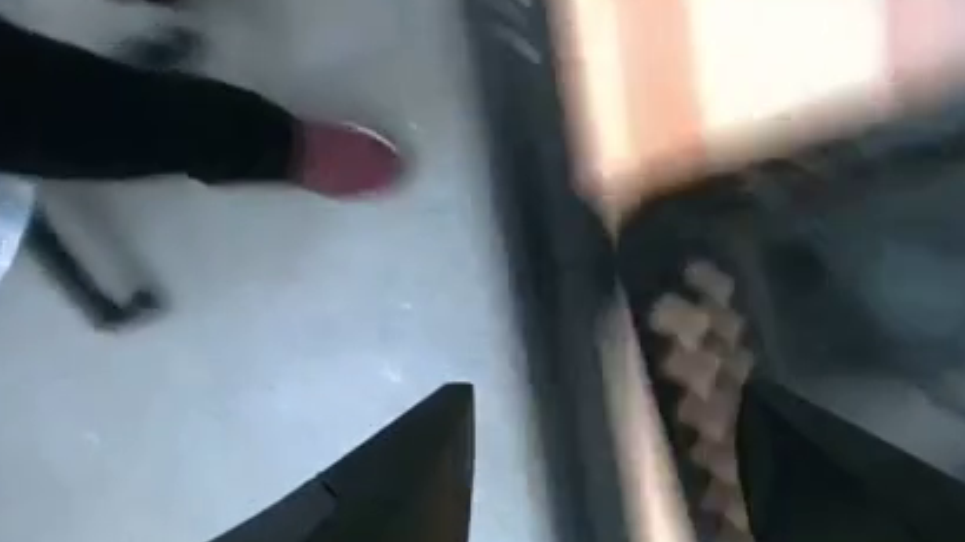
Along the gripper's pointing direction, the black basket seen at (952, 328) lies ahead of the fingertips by 41 millimetres.
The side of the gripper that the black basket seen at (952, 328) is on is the right.
